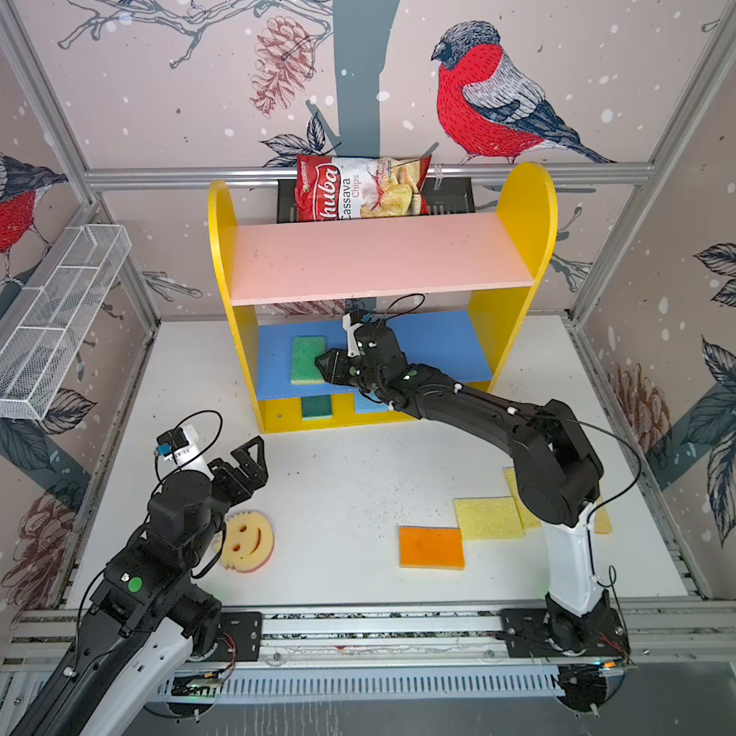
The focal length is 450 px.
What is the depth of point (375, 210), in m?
0.893
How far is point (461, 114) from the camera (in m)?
0.884
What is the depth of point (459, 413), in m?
0.617
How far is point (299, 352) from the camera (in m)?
0.947
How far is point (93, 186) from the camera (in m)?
0.940
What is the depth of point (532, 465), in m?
0.515
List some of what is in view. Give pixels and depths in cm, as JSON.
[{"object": "black wire basket", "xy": [446, 194], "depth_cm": 95.0}, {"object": "red cassava chips bag", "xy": [329, 189], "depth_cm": 88.3}]
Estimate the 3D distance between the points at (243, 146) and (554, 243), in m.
0.639
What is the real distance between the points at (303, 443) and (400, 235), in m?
0.493
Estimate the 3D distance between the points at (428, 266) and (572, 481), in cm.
39.1
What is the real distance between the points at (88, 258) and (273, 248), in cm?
42.8
